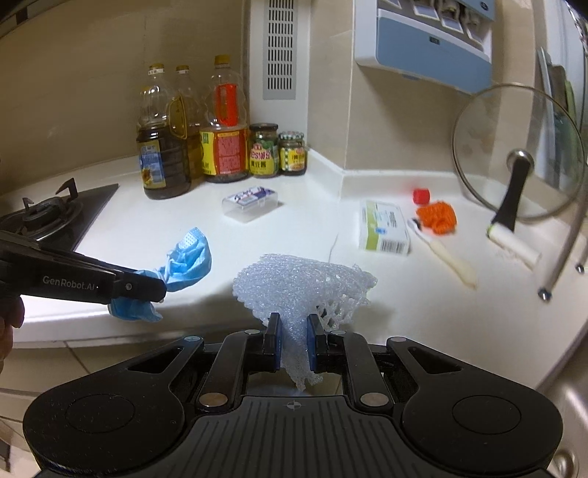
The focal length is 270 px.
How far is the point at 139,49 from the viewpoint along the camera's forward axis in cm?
49.6

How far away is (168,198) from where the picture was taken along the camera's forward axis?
1.705ft

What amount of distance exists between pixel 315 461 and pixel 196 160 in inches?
25.23

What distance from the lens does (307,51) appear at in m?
0.528

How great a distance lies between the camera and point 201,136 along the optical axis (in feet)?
1.767

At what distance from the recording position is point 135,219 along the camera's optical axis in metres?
0.446

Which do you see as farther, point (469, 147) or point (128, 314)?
point (469, 147)

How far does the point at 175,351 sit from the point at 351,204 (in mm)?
459

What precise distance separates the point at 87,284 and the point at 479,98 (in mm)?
763

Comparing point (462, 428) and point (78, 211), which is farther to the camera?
point (78, 211)

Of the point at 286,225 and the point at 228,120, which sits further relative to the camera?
the point at 228,120

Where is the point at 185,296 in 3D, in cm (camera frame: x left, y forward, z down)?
(11.7, 28.6, 4.6)

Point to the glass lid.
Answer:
(515,147)

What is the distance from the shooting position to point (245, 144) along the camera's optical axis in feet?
1.871

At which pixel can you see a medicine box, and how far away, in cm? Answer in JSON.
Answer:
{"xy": [384, 232], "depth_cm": 36.3}

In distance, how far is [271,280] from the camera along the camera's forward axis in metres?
0.169

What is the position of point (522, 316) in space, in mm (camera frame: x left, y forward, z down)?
(-296, 252, 79)

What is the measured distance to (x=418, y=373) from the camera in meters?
0.065

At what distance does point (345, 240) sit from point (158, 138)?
397mm
